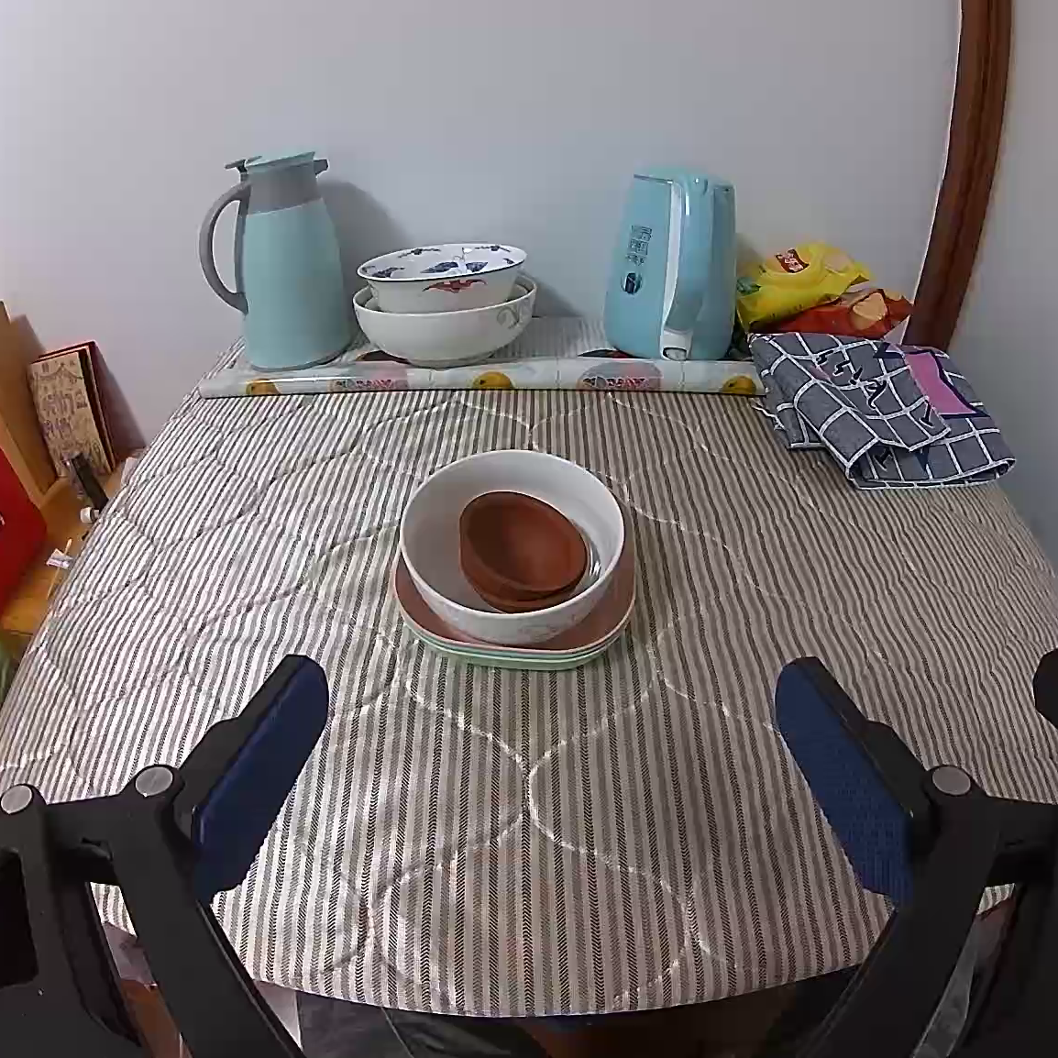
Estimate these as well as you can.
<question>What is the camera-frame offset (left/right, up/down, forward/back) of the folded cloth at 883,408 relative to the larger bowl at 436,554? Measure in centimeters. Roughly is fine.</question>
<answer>right 40, up 12 and forward 18</answer>
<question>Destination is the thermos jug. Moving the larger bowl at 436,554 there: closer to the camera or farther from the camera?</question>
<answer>farther</answer>
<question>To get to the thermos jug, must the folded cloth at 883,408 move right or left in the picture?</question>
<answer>left</answer>
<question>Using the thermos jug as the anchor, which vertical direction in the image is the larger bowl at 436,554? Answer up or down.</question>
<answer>down</answer>
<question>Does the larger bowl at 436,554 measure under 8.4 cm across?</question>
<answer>nope</answer>
